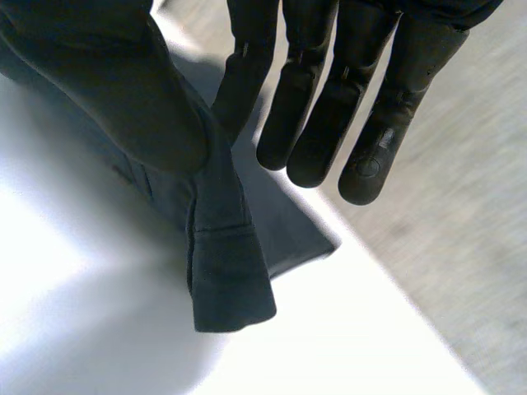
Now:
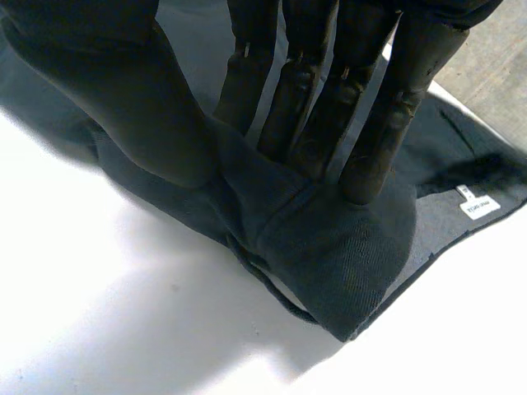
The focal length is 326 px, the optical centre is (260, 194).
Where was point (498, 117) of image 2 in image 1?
[328, 186]
